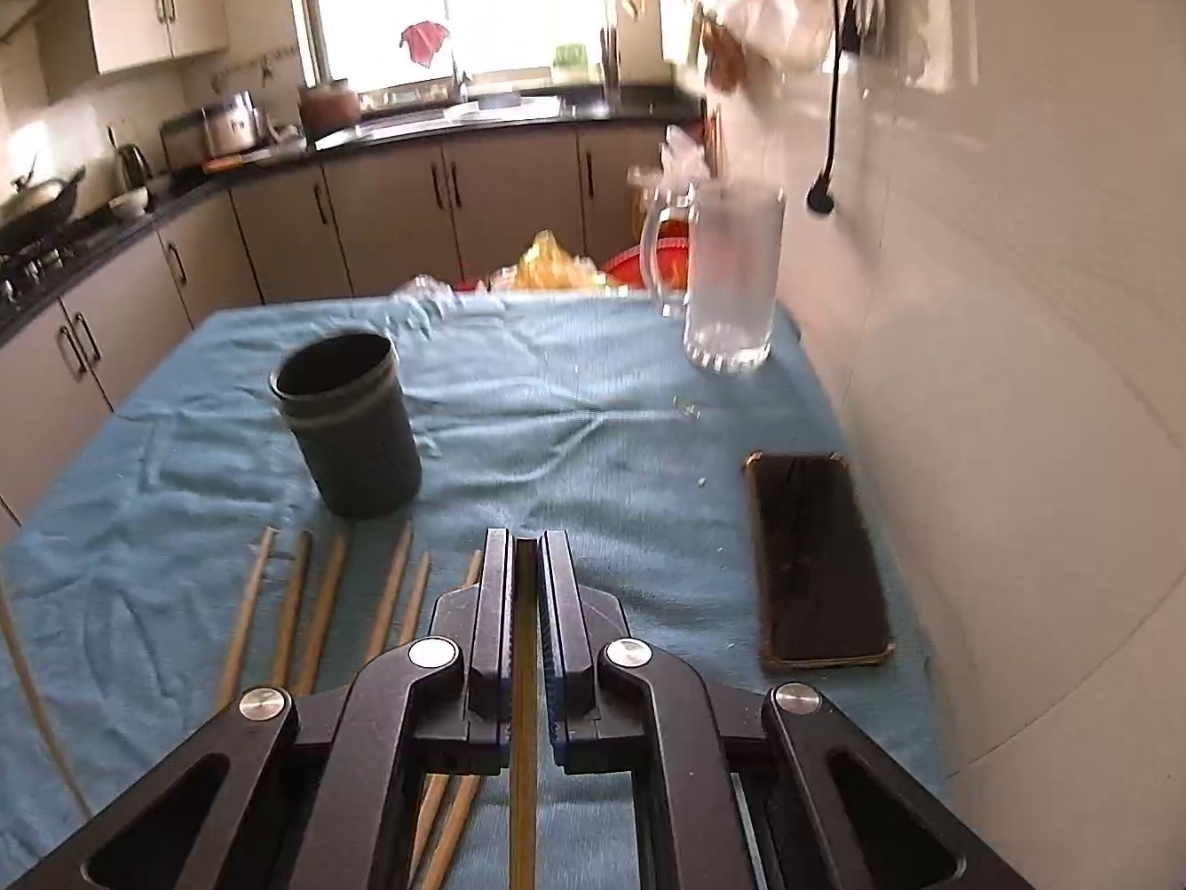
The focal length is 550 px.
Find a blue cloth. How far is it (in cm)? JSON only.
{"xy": [568, 412], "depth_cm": 42.3}
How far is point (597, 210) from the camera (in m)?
1.421
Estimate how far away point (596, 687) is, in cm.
7.6
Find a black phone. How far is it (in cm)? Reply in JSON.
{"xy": [819, 581], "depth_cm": 26.5}
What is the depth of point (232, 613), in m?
0.292
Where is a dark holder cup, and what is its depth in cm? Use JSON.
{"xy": [331, 412], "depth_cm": 30.0}
